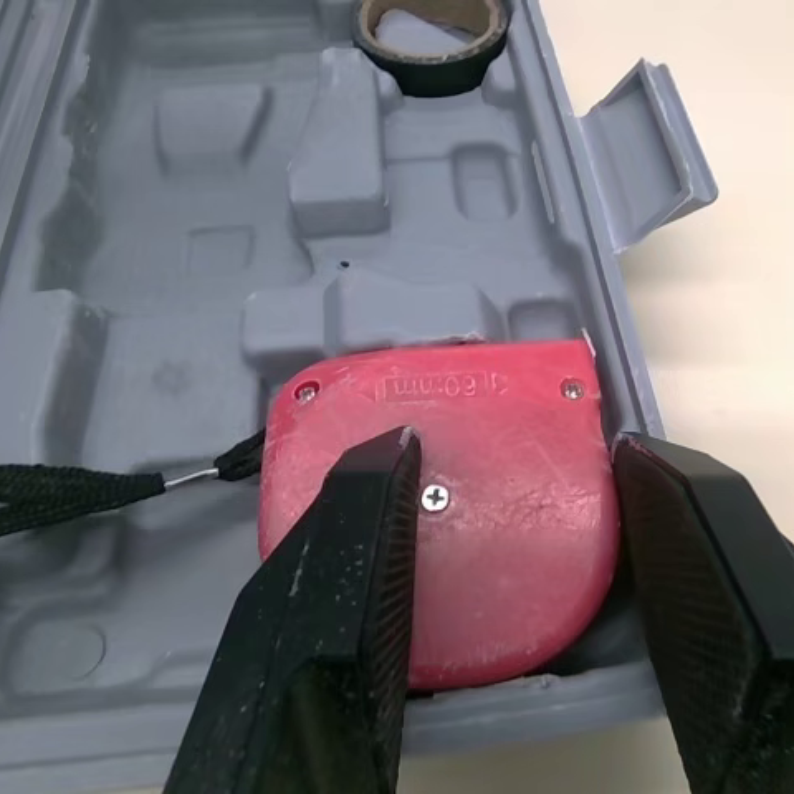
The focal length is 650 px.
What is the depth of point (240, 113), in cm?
16.0
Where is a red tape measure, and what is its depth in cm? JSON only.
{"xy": [468, 480], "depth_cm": 10.0}
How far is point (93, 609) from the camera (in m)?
0.103
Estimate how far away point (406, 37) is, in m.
0.169
